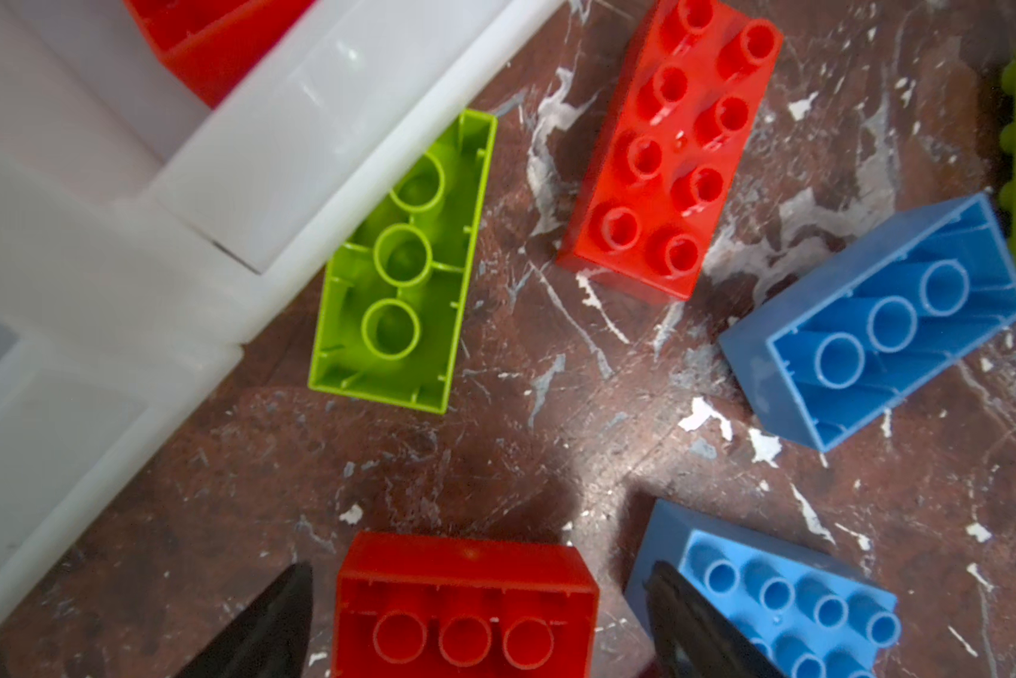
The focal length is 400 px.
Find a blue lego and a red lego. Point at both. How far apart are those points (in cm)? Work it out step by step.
Blue lego: at (874, 322), depth: about 10.5 cm
Red lego: at (464, 622), depth: about 10.3 cm
Offset across the image: about 12.9 cm
Depth offset = 10.5 - 10.3 = 0.2 cm
Distance = sqrt(offset across the image^2 + depth offset^2) = sqrt(12.9^2 + 0.2^2) = 12.9 cm
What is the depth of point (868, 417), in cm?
10.0
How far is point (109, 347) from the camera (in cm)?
6.7
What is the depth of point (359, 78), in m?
0.07
